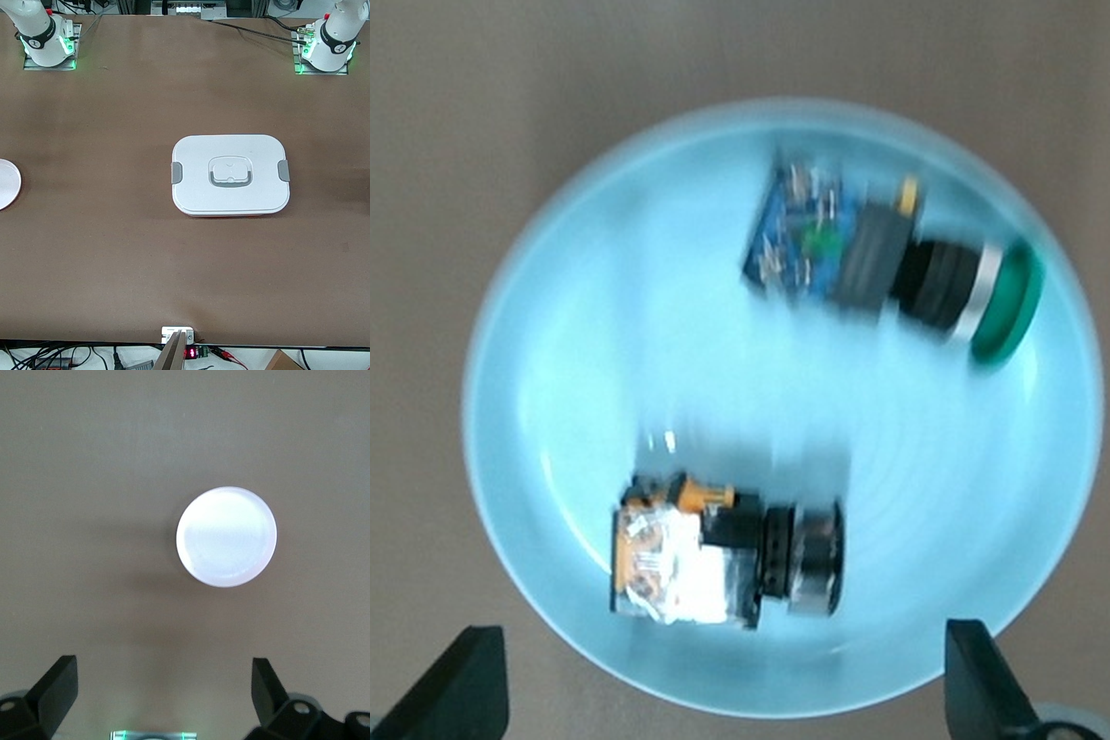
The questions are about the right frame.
From the end effector fingertips to the orange switch at pixel (727, 558) it is 2.0 inches.
Getting the TCP in line with the light blue plate at pixel (541, 389) takes 2.4 inches left and 1.8 inches up.
Depth-wise, along the approach, the light blue plate at pixel (541, 389) lies in front of the fingers by 2.6 inches.
